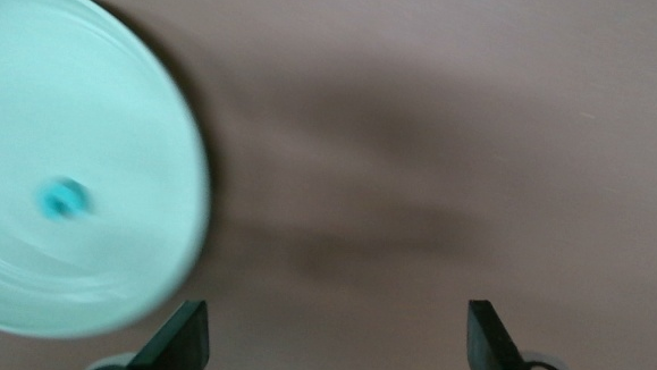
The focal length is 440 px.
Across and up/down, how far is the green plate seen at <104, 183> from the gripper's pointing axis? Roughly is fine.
14 centimeters to the left, 3 centimeters up.
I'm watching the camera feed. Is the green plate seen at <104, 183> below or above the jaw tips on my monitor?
Above.
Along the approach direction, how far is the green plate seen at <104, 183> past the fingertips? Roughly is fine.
8 centimeters.
